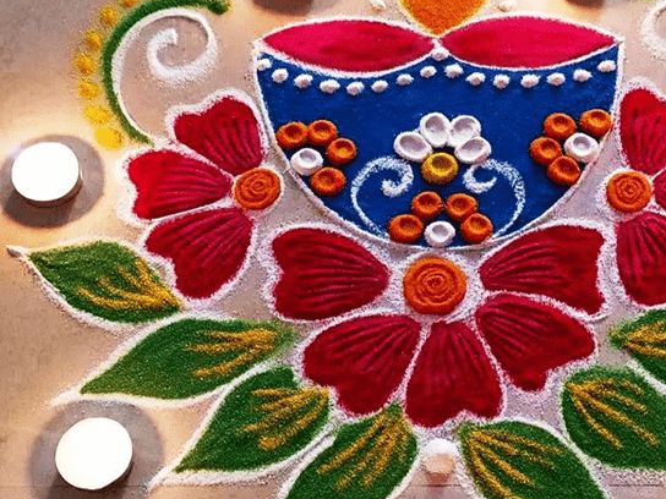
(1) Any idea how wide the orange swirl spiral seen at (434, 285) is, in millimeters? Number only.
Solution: 32
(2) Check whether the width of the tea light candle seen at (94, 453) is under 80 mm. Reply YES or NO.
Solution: YES
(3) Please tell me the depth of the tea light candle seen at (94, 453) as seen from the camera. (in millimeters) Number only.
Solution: 810
